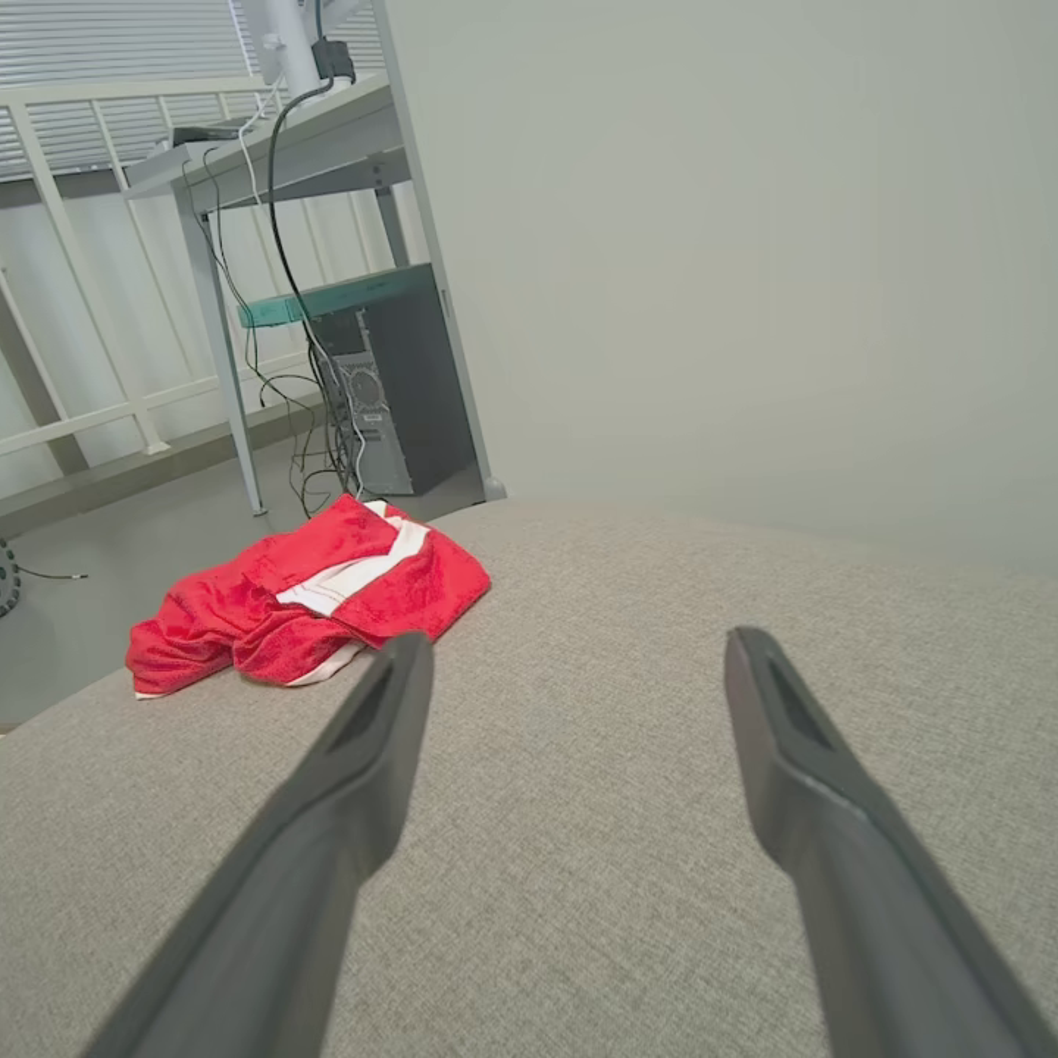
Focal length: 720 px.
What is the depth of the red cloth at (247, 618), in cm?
42.0
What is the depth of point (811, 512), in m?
0.74
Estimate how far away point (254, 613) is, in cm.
42.0
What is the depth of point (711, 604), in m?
0.38
